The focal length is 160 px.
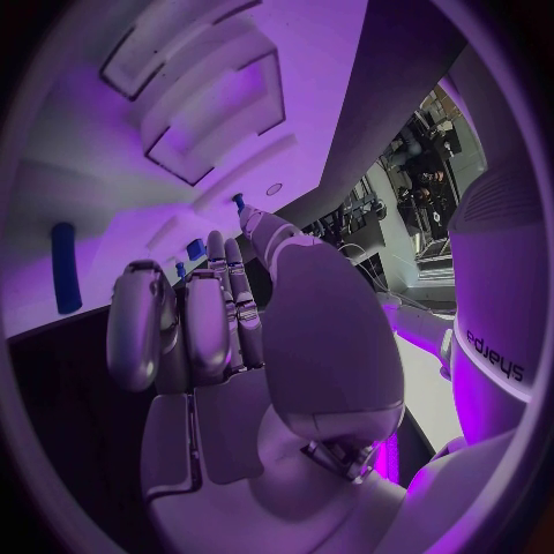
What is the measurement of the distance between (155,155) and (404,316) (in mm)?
573

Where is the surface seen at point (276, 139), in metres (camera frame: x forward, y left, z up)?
(0.109, -0.003, 0.090)

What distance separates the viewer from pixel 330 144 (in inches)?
6.06

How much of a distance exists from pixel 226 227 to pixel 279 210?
0.119m

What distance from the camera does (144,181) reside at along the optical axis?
0.244 feet

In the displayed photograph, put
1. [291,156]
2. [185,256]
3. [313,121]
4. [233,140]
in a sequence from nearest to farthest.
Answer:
[233,140], [313,121], [291,156], [185,256]

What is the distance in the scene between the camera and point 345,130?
139 mm

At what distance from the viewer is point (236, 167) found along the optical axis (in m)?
0.119

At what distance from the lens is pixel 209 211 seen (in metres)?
0.152

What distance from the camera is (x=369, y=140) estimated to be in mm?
178

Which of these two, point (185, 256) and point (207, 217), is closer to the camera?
point (207, 217)

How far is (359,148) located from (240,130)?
222 millimetres

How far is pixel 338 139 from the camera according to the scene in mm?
149

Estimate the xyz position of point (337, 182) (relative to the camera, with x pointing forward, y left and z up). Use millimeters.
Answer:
(315, -148, 171)

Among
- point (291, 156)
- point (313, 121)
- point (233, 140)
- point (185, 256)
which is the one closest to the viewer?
point (233, 140)

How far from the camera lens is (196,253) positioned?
18.7cm

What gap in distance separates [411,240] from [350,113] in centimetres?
374.7

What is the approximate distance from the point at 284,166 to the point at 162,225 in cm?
13.1

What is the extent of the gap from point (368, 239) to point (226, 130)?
5.390 feet

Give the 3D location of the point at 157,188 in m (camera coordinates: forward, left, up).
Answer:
(0.087, 0.083, 0.051)

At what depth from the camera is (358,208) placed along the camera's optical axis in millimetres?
1351

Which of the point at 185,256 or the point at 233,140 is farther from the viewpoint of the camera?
the point at 185,256

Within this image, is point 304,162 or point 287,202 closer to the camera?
point 304,162
